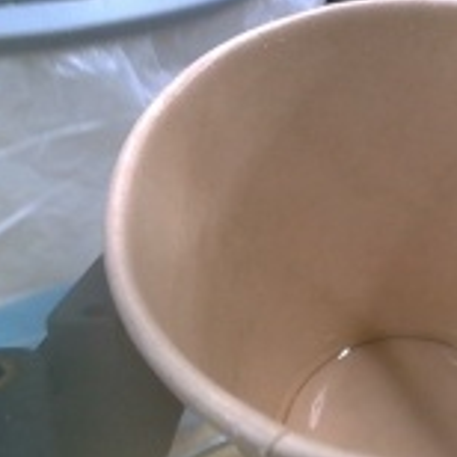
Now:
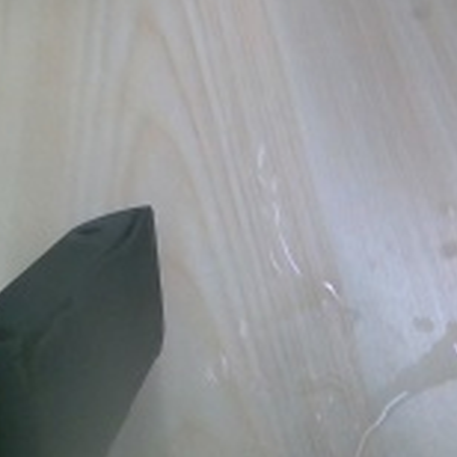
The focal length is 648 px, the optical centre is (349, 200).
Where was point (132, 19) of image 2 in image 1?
out of view
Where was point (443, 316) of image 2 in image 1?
out of view
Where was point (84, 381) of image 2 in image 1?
on the gripper
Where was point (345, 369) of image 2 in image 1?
out of view
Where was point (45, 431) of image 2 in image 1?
on the gripper
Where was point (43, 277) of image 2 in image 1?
on the gripper
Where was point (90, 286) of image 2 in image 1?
on the gripper
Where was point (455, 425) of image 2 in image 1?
out of view
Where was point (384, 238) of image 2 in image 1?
out of view
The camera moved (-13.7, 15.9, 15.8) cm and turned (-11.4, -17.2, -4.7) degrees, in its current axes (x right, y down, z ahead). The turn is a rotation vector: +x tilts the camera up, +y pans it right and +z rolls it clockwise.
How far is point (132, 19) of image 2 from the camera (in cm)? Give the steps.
In image 1: out of view, so can't triangulate
Estimated depth ≈ 19.3 cm
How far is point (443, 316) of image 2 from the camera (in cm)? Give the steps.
In image 1: out of view, so can't triangulate
Estimated depth ≈ 13.6 cm
